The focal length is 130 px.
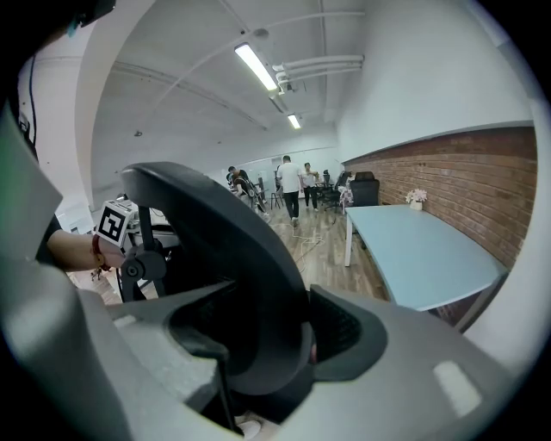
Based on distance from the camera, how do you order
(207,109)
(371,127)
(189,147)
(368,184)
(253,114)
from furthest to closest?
(189,147)
(253,114)
(207,109)
(368,184)
(371,127)

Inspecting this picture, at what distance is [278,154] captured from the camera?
17.485 feet

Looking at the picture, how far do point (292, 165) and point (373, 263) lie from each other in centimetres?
255.8

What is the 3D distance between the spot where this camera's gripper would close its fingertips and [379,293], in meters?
1.590

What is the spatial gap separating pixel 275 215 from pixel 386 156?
3346 mm

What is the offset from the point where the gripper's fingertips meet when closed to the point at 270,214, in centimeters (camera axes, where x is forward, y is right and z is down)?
(443.8, -17.8, -28.1)

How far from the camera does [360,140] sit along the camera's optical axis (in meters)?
2.169

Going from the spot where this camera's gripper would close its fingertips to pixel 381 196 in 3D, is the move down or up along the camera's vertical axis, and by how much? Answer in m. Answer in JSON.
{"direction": "up", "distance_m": 0.465}

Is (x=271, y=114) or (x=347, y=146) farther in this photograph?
(x=271, y=114)

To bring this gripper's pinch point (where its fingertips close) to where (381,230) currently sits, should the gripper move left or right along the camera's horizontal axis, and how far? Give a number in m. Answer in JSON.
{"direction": "right", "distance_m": 0.751}

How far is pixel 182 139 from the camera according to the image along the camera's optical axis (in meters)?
3.940

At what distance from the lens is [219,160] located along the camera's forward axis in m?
5.567

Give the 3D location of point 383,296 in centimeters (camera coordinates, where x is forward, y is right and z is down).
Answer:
(98.8, 108.9, 77.2)

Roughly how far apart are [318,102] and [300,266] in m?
4.413

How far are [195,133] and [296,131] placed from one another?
4011mm

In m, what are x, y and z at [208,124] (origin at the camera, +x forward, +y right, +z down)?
(3.623, -2.324, -3.325)

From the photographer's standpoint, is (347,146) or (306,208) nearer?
(347,146)

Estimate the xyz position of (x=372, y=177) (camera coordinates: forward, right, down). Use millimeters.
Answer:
(1957, 1715, -777)

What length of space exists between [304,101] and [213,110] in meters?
2.640

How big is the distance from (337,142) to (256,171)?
12.101 feet

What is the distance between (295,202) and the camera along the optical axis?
3.184m

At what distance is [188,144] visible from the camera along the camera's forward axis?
4372 mm

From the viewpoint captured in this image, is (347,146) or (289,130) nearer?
(347,146)

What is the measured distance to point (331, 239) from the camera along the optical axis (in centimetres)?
229.1

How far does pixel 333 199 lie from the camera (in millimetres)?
3718

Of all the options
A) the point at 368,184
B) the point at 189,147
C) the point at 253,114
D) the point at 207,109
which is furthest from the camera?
the point at 189,147

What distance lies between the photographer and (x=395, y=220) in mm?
862
